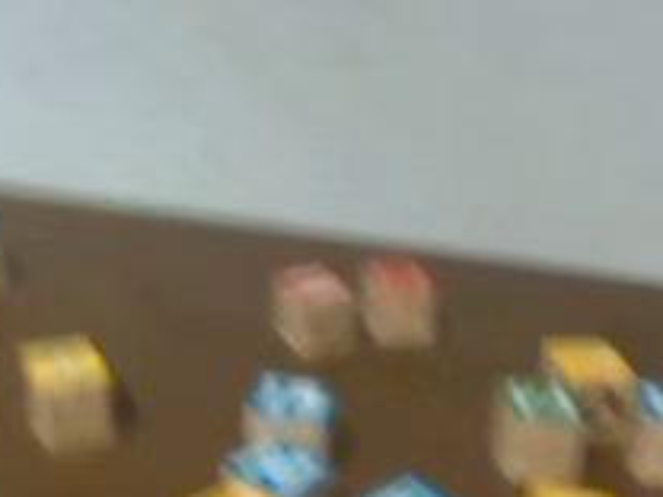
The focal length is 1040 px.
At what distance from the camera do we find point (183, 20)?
24.38 inches

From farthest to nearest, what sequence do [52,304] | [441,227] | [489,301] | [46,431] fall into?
[441,227], [489,301], [52,304], [46,431]

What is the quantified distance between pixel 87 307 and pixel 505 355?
21.8 centimetres

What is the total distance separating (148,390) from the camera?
1.546ft

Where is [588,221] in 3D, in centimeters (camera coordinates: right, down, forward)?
(14.8, -1.4, 61.1)

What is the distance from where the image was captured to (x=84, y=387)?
42.1cm

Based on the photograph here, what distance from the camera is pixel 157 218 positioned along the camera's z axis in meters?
0.658

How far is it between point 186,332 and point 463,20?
22.9 cm

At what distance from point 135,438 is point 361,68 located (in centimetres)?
27.0

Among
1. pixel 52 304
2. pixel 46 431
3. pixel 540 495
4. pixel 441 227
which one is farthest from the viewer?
pixel 441 227

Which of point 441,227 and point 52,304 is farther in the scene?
point 441,227

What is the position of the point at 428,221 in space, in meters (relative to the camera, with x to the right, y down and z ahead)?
(0.058, -0.015, 0.633)

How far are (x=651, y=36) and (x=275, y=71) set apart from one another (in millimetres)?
209

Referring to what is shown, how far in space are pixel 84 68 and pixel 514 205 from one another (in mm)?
273

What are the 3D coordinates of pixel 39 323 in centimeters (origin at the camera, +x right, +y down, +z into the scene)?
(-14.9, 3.9, 52.3)

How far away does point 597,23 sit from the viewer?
1.871 feet

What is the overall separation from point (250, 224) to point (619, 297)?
228 mm

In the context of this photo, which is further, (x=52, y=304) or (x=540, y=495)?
(x=52, y=304)

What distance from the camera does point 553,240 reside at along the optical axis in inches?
24.41

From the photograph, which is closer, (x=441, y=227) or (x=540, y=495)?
(x=540, y=495)

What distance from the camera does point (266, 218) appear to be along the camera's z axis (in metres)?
0.655

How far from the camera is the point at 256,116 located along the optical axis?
0.631m

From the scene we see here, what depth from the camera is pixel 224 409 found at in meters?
0.458
